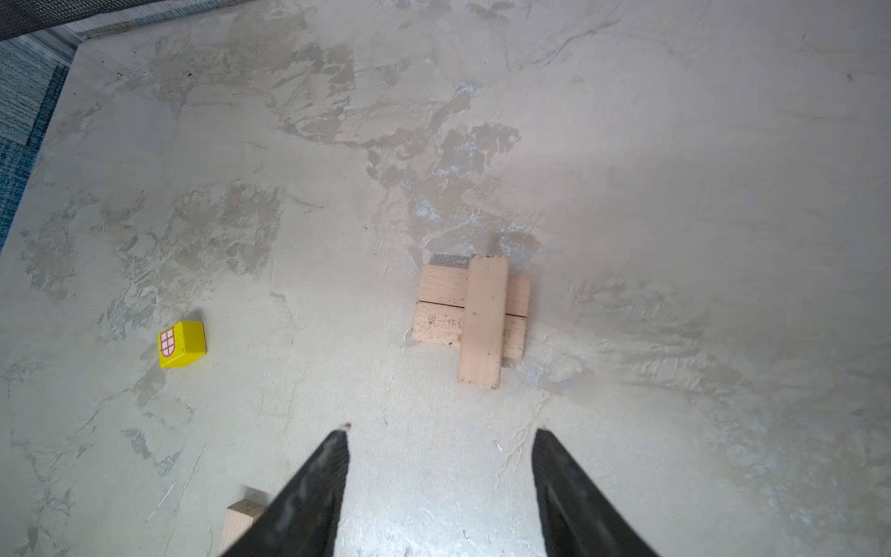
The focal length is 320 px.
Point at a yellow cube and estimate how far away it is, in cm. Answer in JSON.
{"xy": [183, 343], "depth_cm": 26.2}
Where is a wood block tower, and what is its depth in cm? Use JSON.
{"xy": [474, 319], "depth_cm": 19.2}
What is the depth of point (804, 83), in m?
0.20
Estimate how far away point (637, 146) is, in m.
0.21
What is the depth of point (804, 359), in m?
0.17
